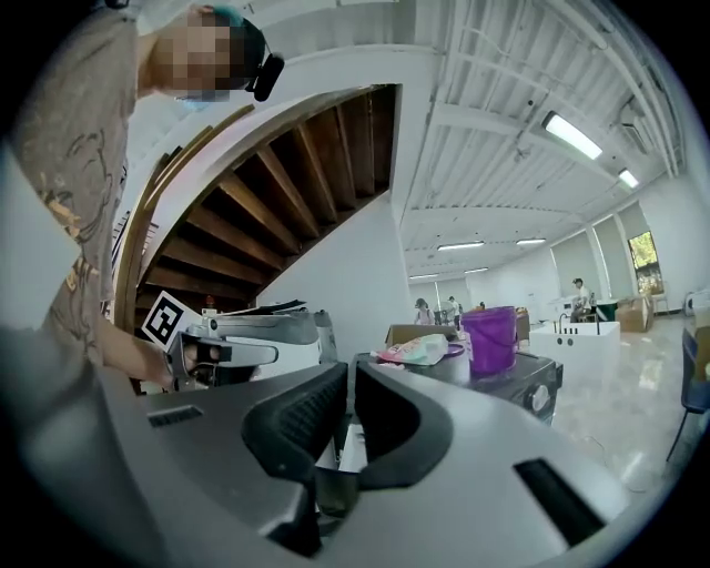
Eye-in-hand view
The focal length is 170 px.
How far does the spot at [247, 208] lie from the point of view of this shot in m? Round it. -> 0.9 m
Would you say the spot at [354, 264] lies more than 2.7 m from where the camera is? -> no
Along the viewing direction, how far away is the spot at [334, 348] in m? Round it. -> 1.5 m
